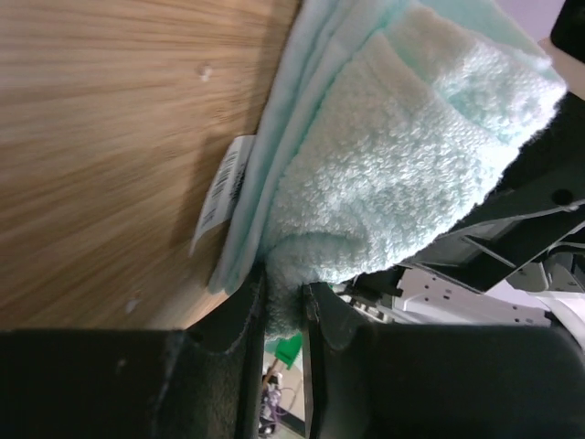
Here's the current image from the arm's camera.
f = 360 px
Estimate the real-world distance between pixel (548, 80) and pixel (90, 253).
roughly 122 mm
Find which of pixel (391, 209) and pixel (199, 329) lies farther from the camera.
pixel (391, 209)
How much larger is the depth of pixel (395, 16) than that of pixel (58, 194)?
roughly 54 mm
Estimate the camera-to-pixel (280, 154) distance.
roughly 115 mm
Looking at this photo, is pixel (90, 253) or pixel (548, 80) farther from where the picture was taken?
pixel (548, 80)
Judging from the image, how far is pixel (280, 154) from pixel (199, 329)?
roughly 61 mm
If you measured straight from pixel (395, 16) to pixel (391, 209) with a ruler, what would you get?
roughly 58 mm
